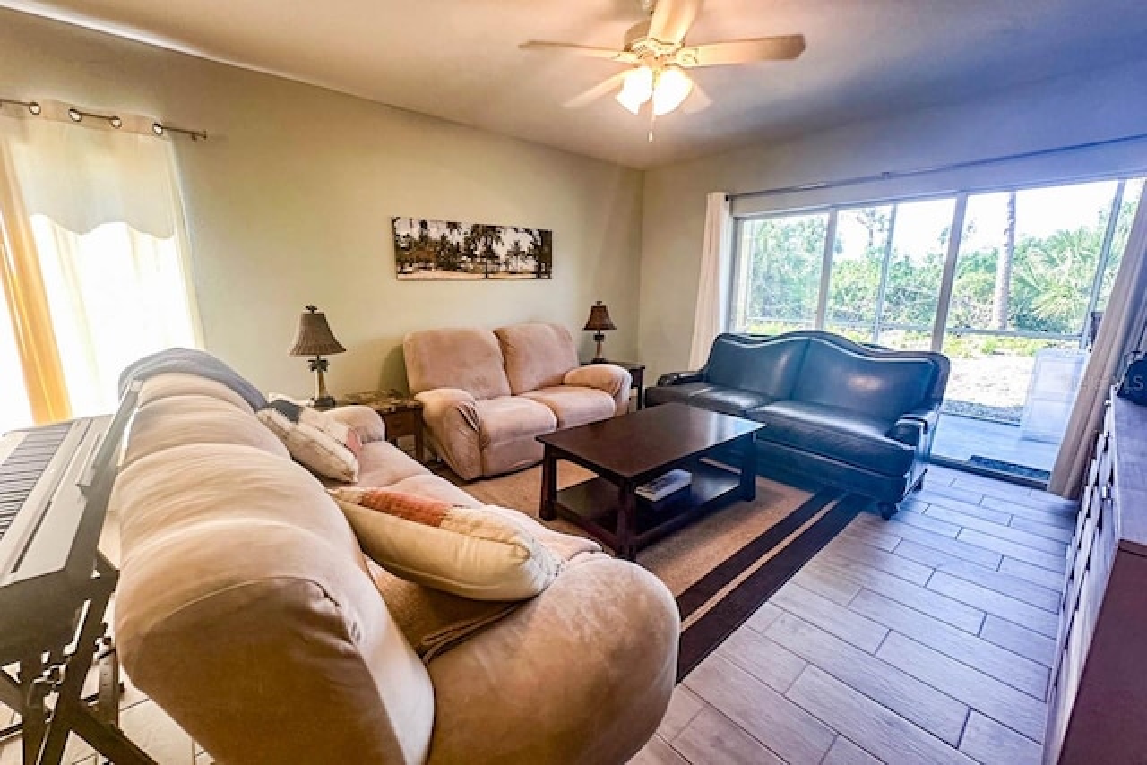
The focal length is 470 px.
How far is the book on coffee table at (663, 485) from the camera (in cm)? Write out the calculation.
Opposite edges: (641, 498), (691, 473)
Real size ≈ 29.3 cm
Size in the image = √((691 - 641)² + (498 - 473)²) = 56 px
Distance = focal length × real size / size in the image = 470 × 29.3 / 56 = 245.9 cm
